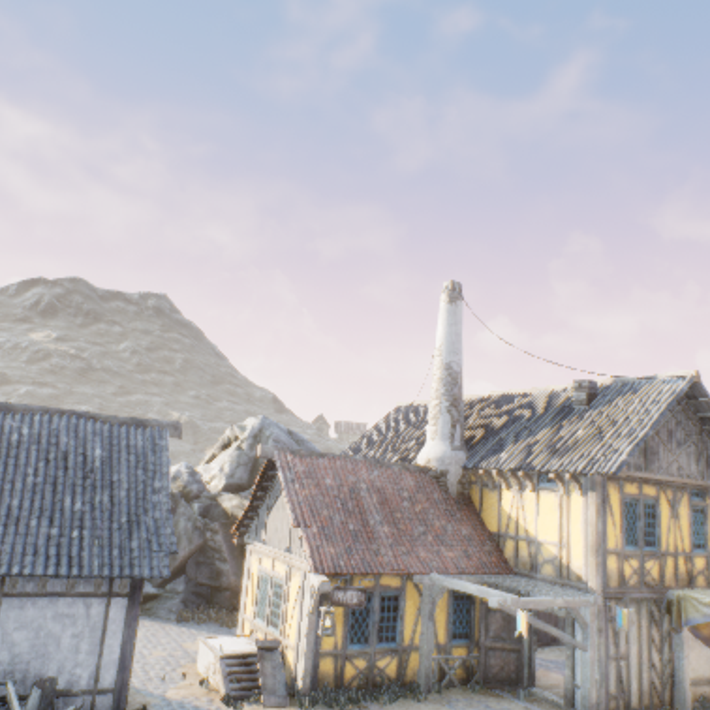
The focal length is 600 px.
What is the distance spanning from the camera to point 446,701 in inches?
598

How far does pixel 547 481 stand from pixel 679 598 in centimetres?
424

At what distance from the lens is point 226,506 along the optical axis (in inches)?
896

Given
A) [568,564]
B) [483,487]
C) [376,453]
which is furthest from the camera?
[376,453]

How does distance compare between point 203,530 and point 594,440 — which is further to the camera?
point 203,530

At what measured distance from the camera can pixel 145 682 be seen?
46.1ft

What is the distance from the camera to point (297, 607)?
586 inches

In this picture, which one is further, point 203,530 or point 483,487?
point 203,530

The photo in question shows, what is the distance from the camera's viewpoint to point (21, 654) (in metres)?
10.9

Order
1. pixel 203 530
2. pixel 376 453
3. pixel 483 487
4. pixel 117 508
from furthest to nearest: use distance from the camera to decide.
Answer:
pixel 376 453 > pixel 203 530 > pixel 483 487 > pixel 117 508

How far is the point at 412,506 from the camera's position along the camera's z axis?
705 inches

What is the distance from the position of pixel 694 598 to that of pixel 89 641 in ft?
47.9

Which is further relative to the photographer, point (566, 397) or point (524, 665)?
point (566, 397)

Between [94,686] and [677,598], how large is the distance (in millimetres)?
14323

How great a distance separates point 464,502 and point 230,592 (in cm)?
898

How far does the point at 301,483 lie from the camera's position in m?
16.2

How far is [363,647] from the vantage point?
15.1 meters

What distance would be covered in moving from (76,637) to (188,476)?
41.6ft

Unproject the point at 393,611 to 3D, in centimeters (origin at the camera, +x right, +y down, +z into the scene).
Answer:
(95, 668, 1574)

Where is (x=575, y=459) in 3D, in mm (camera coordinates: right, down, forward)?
(5747, 2772, 16264)

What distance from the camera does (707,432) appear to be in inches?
723

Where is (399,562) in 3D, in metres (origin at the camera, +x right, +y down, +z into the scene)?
(1.09, 5.38, 15.64)

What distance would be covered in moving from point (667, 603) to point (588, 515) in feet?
11.4
